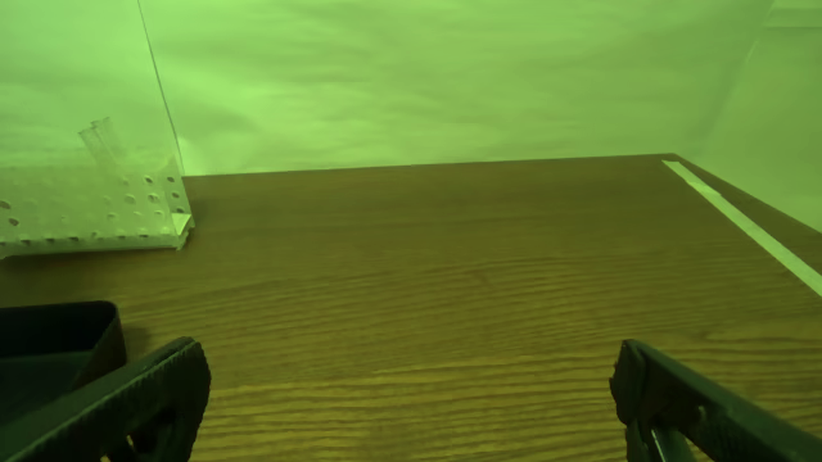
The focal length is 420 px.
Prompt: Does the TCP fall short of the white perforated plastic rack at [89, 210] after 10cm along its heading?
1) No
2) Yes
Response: 2) Yes

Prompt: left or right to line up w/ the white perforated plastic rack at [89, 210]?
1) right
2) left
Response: 2) left

